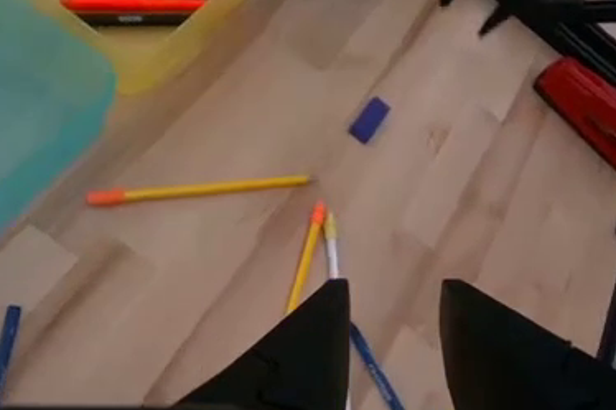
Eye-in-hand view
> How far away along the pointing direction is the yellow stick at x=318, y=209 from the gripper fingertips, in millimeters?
331
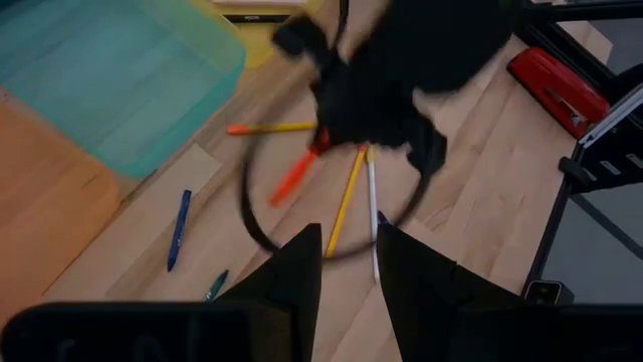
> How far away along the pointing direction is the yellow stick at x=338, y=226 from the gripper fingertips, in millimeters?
264
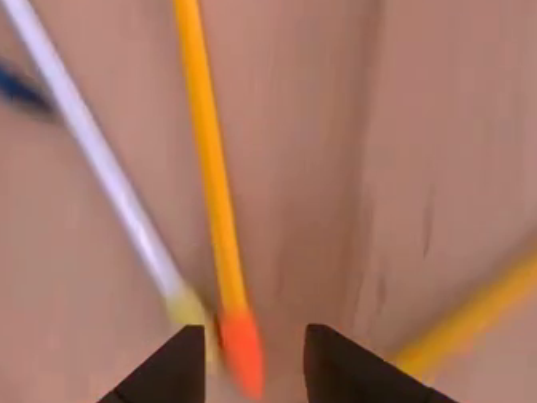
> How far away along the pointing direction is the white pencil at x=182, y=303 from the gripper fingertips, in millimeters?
39
